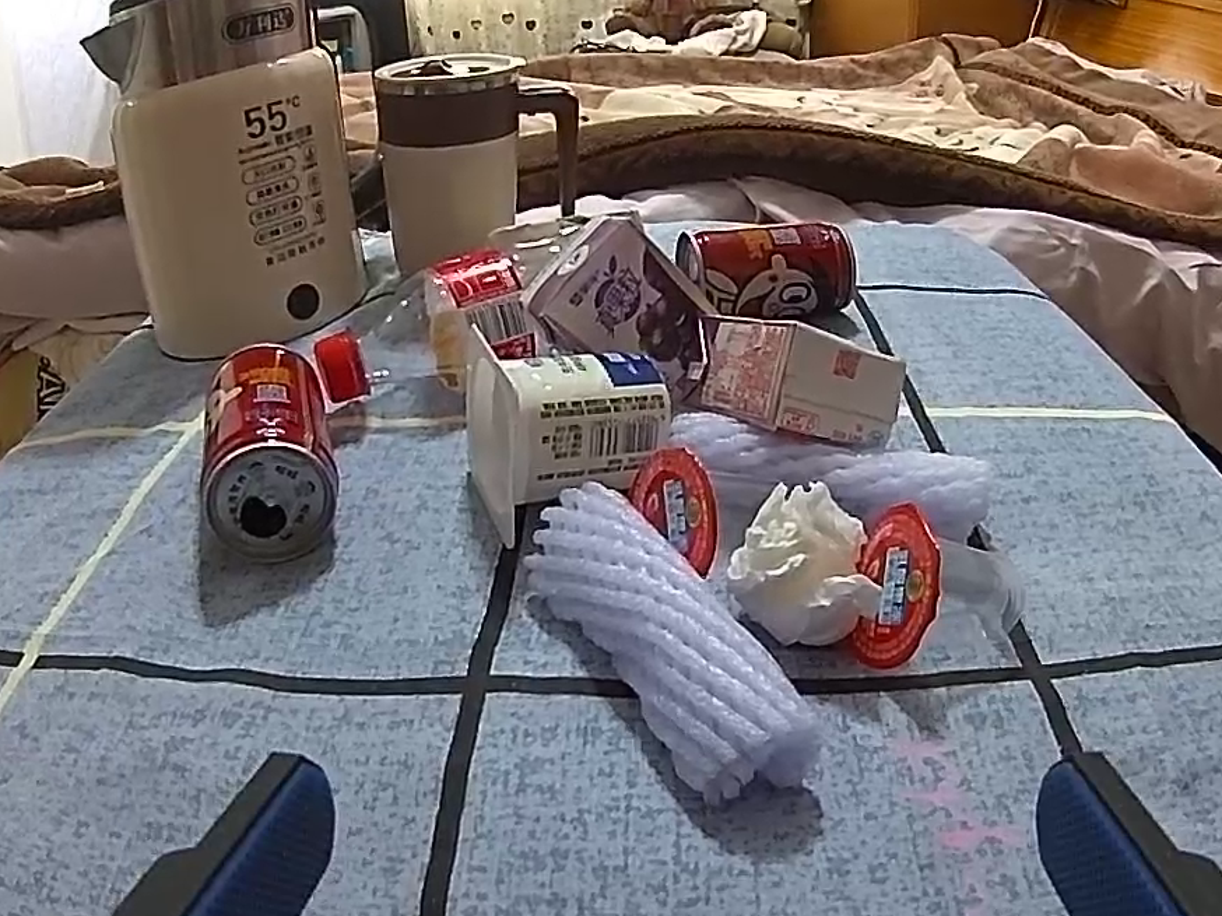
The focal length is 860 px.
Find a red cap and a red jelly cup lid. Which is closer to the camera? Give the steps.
Red cap: at (340, 361), depth ≈ 33.9 cm
Red jelly cup lid: at (899, 555), depth ≈ 23.4 cm
Comparison: 23.4 < 33.9
Answer: red jelly cup lid
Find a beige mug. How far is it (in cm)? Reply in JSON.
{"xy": [449, 113], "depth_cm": 42.5}
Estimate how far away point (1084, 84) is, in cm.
152.0
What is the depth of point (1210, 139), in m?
1.157
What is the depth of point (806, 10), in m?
2.505
